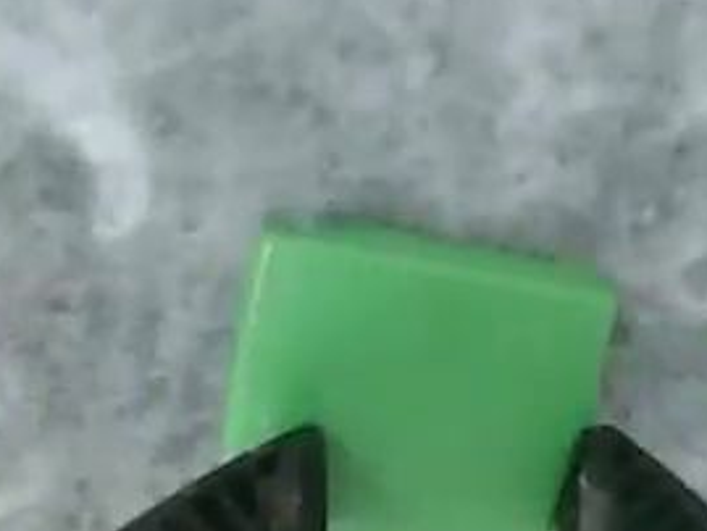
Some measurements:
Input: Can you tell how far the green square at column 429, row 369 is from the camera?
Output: The depth is 4.5 inches.
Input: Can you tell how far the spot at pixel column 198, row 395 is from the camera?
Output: The depth is 4.9 inches.
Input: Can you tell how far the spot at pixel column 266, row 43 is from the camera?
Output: The depth is 4.4 inches.
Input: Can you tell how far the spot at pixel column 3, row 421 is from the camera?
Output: The depth is 5.0 inches.
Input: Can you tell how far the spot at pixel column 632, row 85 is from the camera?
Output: The depth is 4.4 inches.
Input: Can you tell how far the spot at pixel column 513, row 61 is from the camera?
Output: The depth is 4.4 inches.
